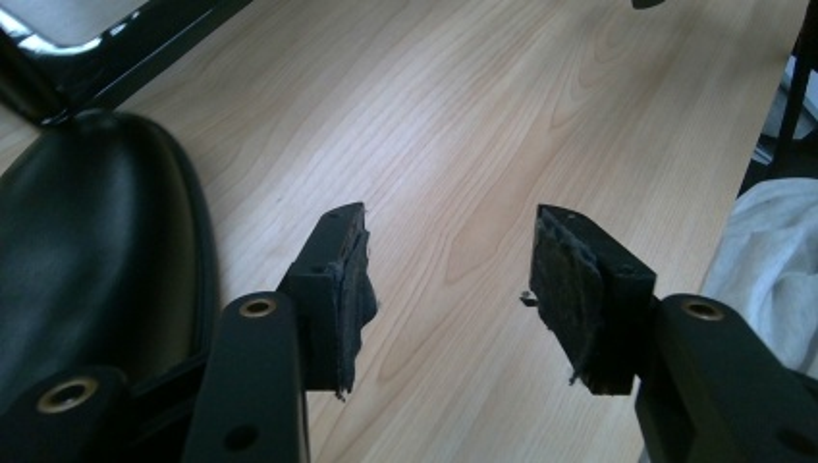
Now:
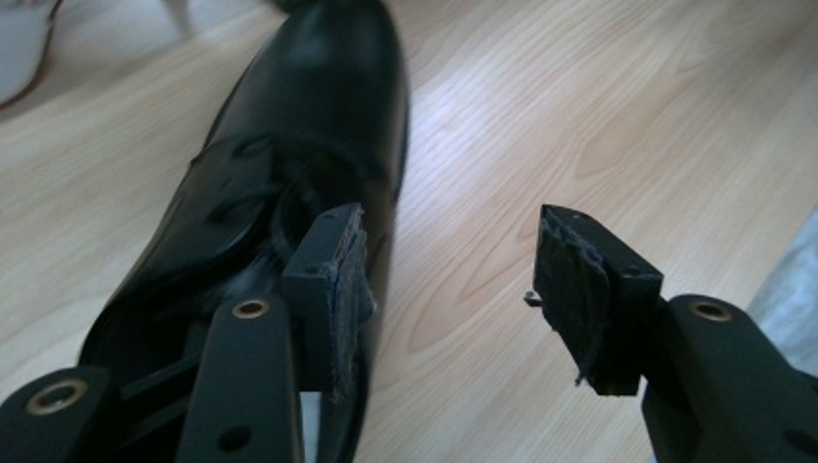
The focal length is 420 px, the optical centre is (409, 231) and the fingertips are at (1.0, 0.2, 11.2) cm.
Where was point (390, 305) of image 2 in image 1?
out of view
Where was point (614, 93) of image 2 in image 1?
[482, 167]
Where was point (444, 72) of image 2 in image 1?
[270, 180]
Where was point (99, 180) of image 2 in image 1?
out of view
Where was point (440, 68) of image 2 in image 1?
[264, 176]
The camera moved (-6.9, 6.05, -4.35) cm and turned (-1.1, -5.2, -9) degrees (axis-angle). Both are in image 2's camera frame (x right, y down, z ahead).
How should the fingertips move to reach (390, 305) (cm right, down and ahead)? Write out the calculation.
Same point in image 1: out of view, so can't triangulate
Depth ≈ 21.7 cm
Right of the camera = (x − centre x) × depth ÷ focal length = (390 − 409) × 21.7 ÷ 420 = -1.0 cm
Down from the camera = (y − centre y) × depth ÷ focal length = (305 − 231) × 21.7 ÷ 420 = 3.8 cm
Offset = (right, down, depth) − fingertips = (-1.0, 3.8, 21.7) − (1.0, 0.2, 11.2) = (-2.0, 3.6, 10.5) cm
Is that point where the fingertips would close? no
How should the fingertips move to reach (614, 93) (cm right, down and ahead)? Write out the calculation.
Same point in image 1: (482, 167)
Lens distortion: small
Without the rotation = (482, 167) rotated by (1.1, 5.2, 9) degrees = (532, 173)
Disparity in x = 532 − 614 = -82 px
Pixels from centre = 532 − 409 = 123 px
Depth = (focal length × move right − pixels from centre × move ahead) ÷ disparity = (420 × (-6.9) − 123 × (-4.35)) ÷ (-82) = (-2898 − (-535.05)) ÷ (-82) = -2362.95 ÷ (-82) = 28.8 cm
Right of the camera = (x − centre x) × depth ÷ focal length = (614 − 409) × 28.8 ÷ 420 = 14.1 cm
Down from the camera = (y − centre y) × depth ÷ focal length = (93 − 231) × 28.8 ÷ 420 = -9.5 cm
Offset = (right, down, depth) − fingertips = (14.1, -9.5, 28.8) − (1.0, 0.2, 11.2) = (13.1, -9.7, 17.6) cm
Is that point where the fingertips would close? no
